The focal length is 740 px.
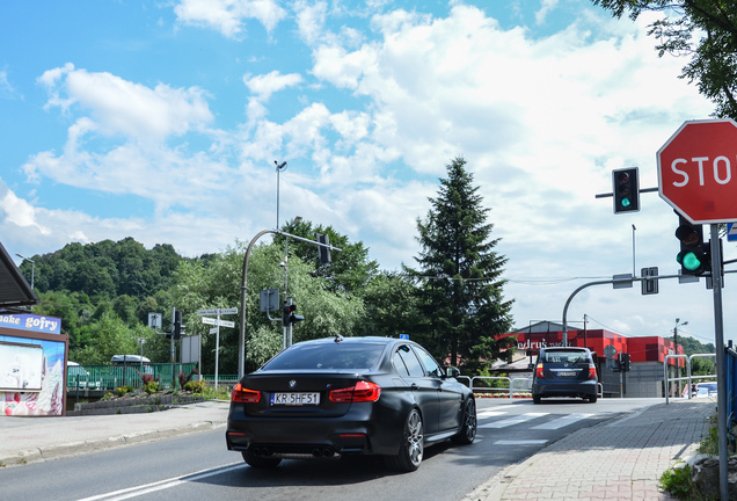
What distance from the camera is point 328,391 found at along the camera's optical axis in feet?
24.1

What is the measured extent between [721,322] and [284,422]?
4.07 m

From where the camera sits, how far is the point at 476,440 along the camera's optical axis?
11.2 m

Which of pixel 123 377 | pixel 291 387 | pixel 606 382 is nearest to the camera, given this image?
pixel 291 387

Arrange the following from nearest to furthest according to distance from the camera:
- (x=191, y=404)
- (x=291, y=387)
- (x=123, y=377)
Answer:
(x=291, y=387) < (x=191, y=404) < (x=123, y=377)

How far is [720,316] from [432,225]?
5065cm

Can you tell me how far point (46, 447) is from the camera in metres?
10.6

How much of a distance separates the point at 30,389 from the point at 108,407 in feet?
12.7

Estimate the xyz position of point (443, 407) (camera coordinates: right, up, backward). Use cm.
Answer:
(92, -194, -913)

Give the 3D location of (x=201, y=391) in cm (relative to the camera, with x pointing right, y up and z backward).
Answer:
(-545, -458, -2402)

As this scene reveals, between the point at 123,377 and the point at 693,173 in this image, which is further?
the point at 123,377

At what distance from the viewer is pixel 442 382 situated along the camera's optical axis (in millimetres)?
9406

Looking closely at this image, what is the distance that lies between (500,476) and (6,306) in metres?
15.9

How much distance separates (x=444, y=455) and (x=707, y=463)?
4.08 meters

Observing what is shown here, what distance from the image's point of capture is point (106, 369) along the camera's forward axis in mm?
33438

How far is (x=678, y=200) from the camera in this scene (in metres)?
5.89

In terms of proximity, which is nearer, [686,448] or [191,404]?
[686,448]

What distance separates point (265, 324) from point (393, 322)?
36.1 feet

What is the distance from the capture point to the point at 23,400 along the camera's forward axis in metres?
26.9

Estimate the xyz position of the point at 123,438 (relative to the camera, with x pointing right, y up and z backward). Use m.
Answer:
(-4.00, -3.08, -12.06)

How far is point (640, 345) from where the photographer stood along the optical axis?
223 feet

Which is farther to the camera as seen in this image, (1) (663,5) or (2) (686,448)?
(1) (663,5)

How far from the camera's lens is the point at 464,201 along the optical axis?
184ft
